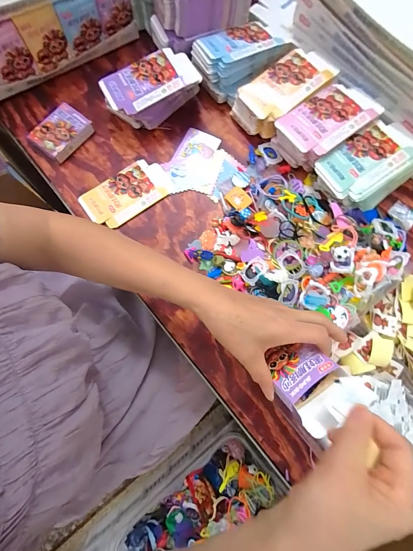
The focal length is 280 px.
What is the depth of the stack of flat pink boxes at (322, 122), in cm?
46.6
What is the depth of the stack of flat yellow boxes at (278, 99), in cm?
48.8
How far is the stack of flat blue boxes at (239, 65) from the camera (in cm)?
49.6
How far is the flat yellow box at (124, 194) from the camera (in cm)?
47.4
